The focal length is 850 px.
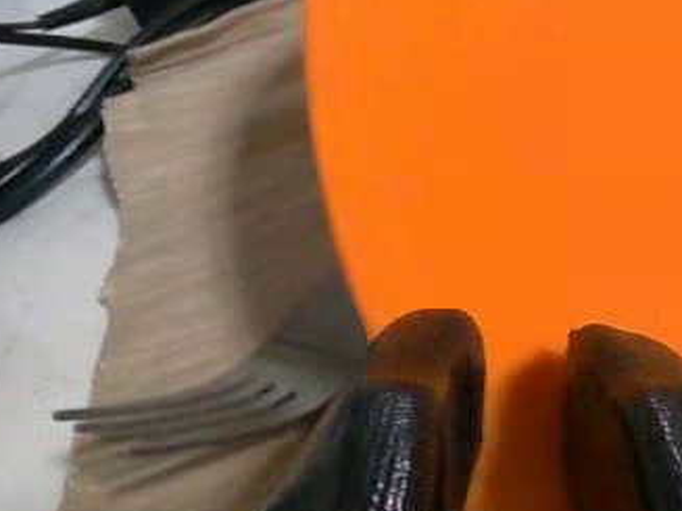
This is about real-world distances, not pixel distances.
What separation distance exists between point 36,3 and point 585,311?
0.344 metres

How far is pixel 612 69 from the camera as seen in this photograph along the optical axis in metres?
0.127

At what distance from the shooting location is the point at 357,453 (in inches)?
2.70

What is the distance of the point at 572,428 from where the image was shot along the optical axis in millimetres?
89

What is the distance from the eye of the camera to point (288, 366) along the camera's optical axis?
0.174 meters

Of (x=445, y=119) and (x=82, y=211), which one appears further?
(x=82, y=211)

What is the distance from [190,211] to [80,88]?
12.8cm

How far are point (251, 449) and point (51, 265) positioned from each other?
11.8cm

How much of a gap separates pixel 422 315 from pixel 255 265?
118mm

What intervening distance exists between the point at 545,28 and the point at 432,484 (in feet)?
0.287

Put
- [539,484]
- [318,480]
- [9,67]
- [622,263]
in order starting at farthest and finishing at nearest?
1. [9,67]
2. [622,263]
3. [539,484]
4. [318,480]

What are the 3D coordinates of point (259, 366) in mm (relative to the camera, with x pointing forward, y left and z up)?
(178, 16, -23)

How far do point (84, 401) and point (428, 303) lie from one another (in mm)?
118

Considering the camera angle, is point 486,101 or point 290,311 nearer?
point 486,101

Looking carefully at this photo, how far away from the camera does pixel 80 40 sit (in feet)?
1.218

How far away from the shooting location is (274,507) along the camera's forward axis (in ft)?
0.227

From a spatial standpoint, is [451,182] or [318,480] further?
[451,182]

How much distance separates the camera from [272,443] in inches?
6.38

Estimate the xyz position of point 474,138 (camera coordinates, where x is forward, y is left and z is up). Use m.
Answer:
(0.124, -0.020, 0.017)

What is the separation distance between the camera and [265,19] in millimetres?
312

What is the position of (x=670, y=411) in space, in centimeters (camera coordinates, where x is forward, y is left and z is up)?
(7.0, -2.8, -1.3)

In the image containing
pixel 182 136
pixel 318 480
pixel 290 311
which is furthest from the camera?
pixel 182 136

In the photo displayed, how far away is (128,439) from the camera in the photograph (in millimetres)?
180
